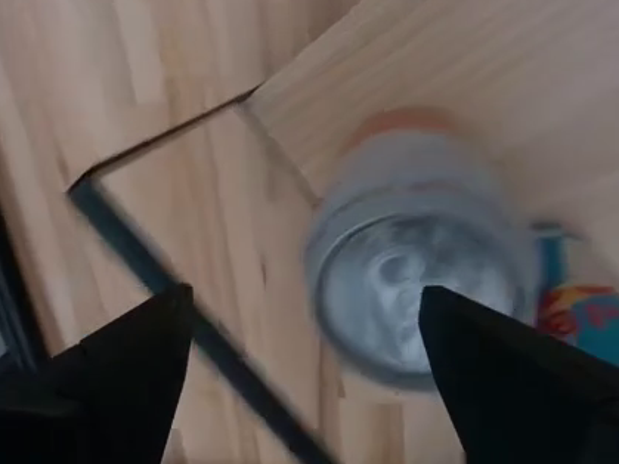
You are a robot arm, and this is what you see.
How much farther from the viewer is the spot at pixel [53, 223] than the spot at pixel [424, 82] in cm?
Answer: approximately 12.0 centimeters
How much farther from the viewer is the spot at pixel [409, 114] than the spot at pixel [473, 362] in cm?
Answer: approximately 13.8 centimeters
How much farther from the viewer is the spot at pixel [213, 90] than the spot at pixel [607, 142] in cm?
Answer: approximately 6.1 centimeters
Could you estimate how far the spot at pixel [132, 402] is from the camera in cm?
Answer: approximately 6.8 centimeters
